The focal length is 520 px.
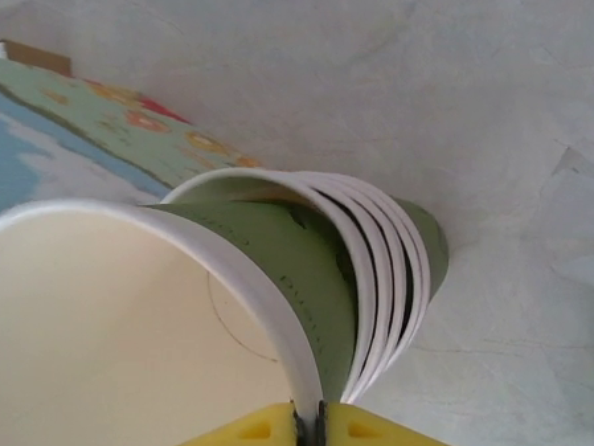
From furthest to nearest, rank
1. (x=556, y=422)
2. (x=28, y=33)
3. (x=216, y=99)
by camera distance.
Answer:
(x=28, y=33), (x=216, y=99), (x=556, y=422)

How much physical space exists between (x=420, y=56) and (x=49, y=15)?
35.1 centimetres

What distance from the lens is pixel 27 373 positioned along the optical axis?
12.4cm

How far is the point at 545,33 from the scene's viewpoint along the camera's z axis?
27.1 centimetres

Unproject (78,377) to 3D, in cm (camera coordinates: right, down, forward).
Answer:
(-5.7, 4.1, 13.5)

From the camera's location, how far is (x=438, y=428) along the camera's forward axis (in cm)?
30.3

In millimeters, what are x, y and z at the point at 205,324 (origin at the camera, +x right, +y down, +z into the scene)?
(-29, 32, 165)

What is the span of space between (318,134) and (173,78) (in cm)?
13.4

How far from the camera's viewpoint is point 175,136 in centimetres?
33.7

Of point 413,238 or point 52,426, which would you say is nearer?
point 52,426

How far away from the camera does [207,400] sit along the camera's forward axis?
0.515 ft

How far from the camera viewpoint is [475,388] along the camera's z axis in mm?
292

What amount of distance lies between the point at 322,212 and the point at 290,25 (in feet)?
0.776

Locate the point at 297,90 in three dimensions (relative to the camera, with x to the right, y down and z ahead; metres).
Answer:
(0.000, -0.087, 0.346)

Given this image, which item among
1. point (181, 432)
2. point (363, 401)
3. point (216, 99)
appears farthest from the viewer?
point (216, 99)

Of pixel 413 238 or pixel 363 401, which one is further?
pixel 363 401

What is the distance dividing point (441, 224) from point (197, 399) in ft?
0.626

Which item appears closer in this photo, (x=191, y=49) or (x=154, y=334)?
(x=154, y=334)

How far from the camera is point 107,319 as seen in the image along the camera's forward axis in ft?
0.463

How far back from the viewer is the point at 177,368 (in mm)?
156

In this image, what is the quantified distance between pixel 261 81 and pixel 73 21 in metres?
0.210

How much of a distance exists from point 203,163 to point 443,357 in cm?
18.1

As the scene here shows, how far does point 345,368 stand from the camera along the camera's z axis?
12.2 centimetres
